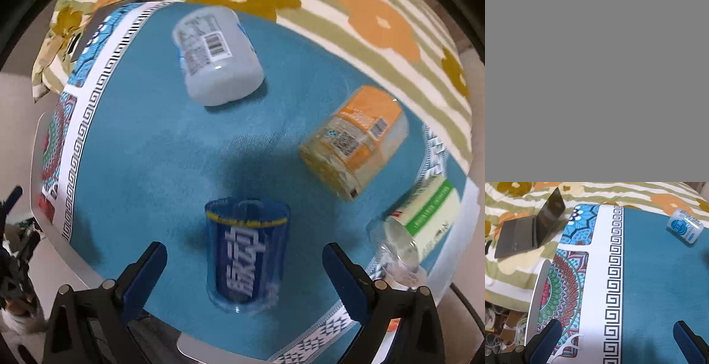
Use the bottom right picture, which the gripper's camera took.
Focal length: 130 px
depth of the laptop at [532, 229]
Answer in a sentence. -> The distance from the camera to the laptop at [532, 229] is 0.57 meters.
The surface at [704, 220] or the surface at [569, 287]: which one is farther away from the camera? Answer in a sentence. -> From the camera's viewpoint, the farther of the surface at [704, 220] and the surface at [569, 287] is the surface at [704, 220].
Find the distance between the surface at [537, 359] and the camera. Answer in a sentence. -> From the viewpoint of this photo, the surface at [537, 359] is 0.07 meters away.
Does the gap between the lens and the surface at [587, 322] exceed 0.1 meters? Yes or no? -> yes
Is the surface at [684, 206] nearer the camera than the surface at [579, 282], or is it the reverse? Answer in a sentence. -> Looking at the surface at [684, 206] and the surface at [579, 282], what sits nearer the lens is the surface at [579, 282].
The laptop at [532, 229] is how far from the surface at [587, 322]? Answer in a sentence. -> A straight line from the surface at [587, 322] to the laptop at [532, 229] would be 0.57 meters long.
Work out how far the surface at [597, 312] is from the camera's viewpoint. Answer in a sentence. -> The camera is separated from the surface at [597, 312] by 0.19 meters.
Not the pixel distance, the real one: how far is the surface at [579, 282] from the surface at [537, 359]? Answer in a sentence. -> Measured in 3D, the distance from the surface at [579, 282] to the surface at [537, 359] is 0.16 meters.
